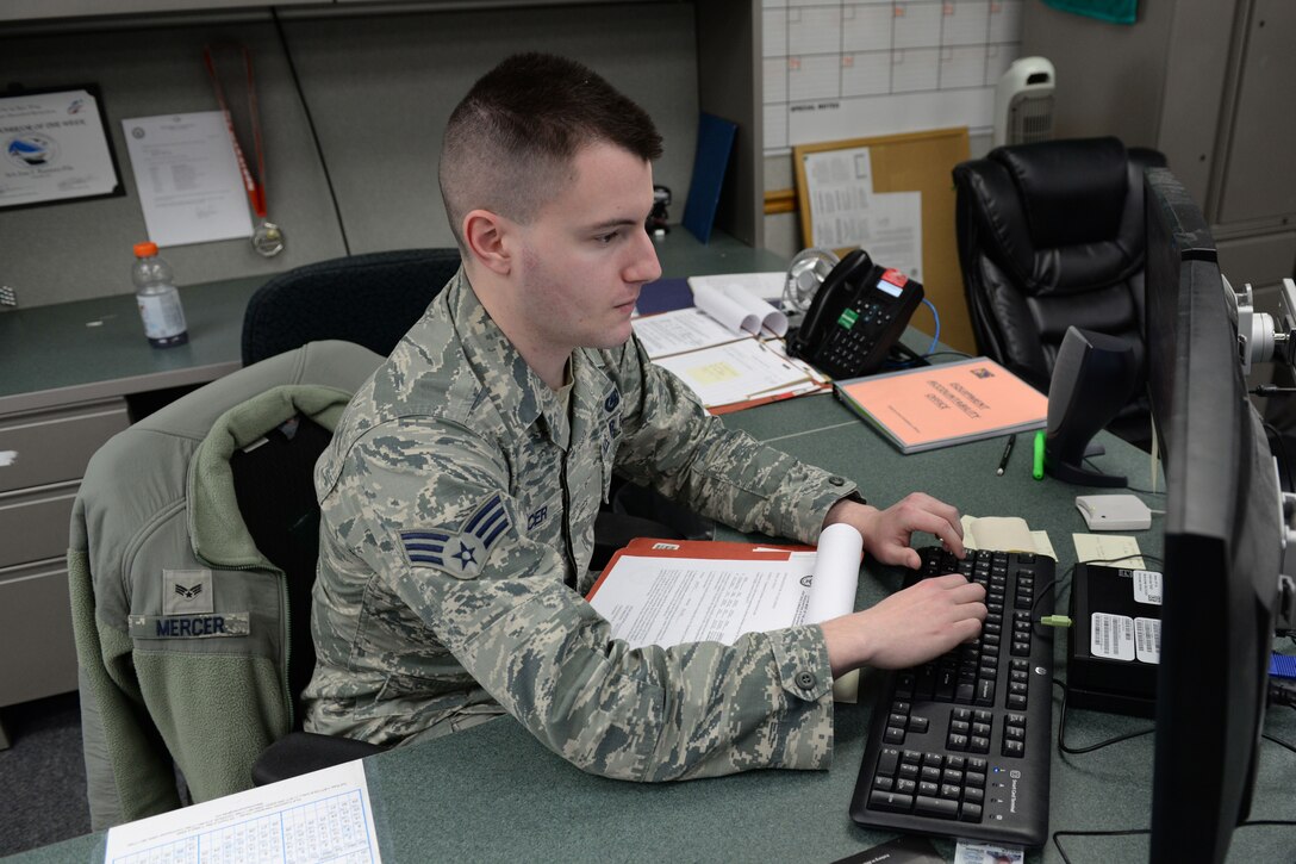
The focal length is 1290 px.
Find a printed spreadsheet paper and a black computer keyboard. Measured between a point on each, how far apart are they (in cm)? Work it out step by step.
Printed spreadsheet paper: pixel (262, 825), depth ≈ 99.5 cm
Black computer keyboard: pixel (970, 719), depth ≈ 102.5 cm
Difference across the image ≈ 55.7 cm
Depth difference = 102.5 − 99.5 = 3.0 cm
Total distance = √(difference across the image² + depth difference²) = √(55.7² + 3.0²) = 55.8 cm
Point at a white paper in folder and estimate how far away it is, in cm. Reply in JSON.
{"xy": [727, 590], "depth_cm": 123.9}
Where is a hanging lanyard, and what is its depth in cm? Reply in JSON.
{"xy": [251, 184], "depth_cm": 234.8}
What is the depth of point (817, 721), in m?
1.03
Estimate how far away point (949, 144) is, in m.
2.90
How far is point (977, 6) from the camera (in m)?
2.82
